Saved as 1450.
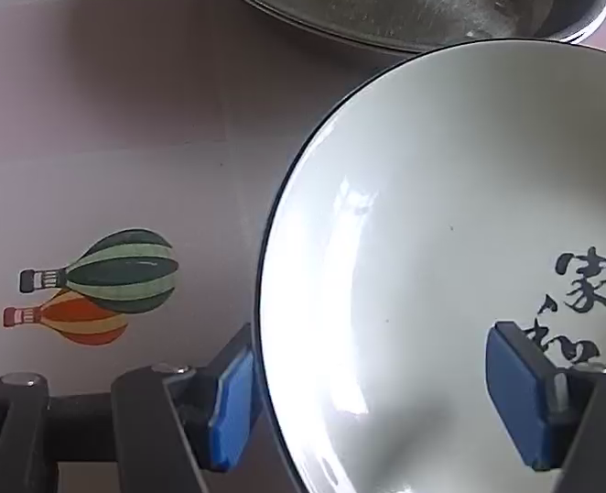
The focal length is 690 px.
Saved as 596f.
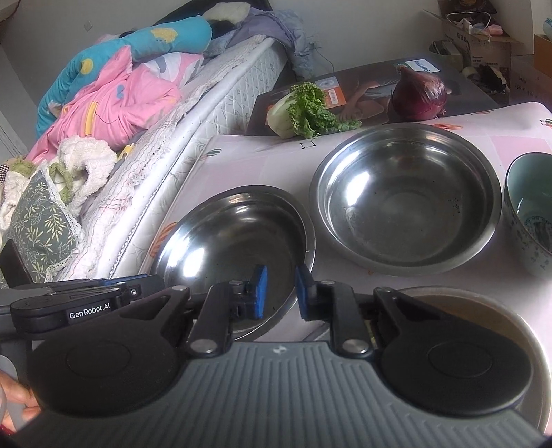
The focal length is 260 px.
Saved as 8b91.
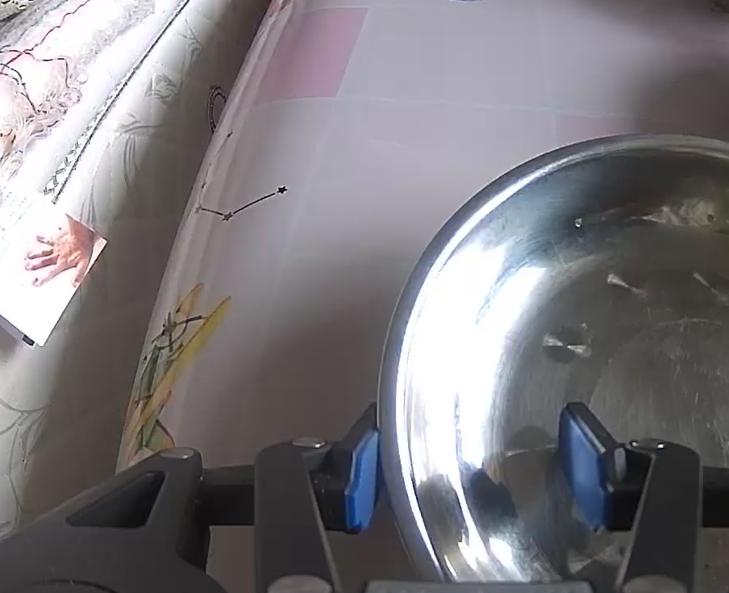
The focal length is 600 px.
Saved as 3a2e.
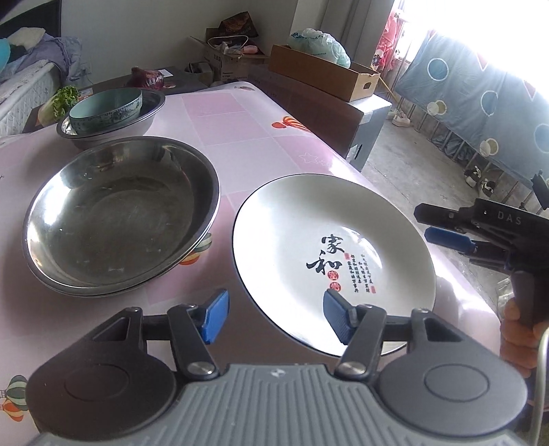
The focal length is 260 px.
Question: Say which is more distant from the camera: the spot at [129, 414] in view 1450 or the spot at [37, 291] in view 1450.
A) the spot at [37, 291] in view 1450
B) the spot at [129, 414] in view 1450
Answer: A

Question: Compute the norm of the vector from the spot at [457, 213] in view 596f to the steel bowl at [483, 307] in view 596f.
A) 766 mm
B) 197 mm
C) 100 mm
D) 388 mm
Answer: C

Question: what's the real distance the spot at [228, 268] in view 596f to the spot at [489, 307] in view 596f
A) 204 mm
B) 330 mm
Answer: A

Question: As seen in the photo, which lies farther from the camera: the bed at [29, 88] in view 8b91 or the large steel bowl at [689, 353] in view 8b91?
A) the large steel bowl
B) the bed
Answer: B

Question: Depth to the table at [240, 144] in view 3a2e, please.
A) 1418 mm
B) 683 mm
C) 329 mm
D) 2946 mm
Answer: C

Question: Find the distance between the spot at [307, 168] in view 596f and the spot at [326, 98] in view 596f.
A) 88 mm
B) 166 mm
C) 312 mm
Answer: C

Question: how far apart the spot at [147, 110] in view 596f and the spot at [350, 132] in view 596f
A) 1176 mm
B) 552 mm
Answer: B

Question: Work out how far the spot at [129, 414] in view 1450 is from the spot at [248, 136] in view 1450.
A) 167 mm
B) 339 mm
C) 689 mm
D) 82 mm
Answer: A

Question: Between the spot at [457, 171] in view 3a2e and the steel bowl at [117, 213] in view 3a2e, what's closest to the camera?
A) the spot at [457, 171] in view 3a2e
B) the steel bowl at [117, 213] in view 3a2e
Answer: B

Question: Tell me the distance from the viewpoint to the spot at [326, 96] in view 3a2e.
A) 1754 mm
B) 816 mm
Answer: B

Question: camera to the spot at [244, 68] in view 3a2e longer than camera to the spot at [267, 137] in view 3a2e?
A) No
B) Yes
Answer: B

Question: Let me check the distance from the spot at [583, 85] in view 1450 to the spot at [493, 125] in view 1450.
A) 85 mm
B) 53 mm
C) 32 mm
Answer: C

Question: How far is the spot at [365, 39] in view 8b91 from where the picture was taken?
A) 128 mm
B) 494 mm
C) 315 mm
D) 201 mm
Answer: C

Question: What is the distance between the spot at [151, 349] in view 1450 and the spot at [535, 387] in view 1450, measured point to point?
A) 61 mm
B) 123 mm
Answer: B

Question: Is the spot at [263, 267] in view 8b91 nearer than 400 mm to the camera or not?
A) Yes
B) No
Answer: A

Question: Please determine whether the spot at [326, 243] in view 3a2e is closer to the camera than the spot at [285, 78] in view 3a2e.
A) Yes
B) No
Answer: A

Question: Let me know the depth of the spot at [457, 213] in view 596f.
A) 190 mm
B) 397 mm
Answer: A

